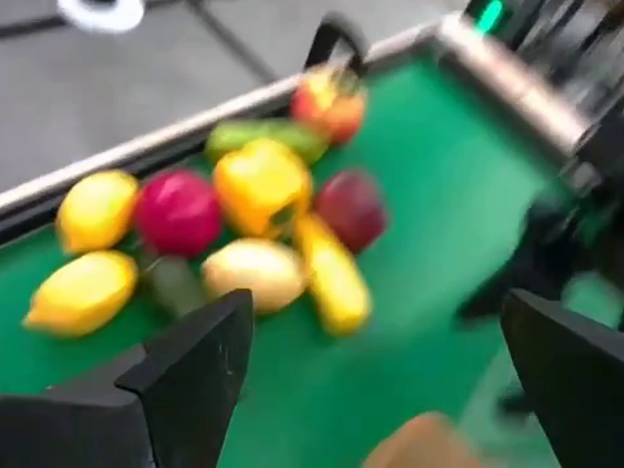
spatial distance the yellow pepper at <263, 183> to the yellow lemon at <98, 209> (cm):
12.7
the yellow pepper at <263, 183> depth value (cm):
35.8
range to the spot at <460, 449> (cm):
28.5
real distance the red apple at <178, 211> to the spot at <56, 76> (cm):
152.9
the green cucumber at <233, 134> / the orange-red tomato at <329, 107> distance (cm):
10.7
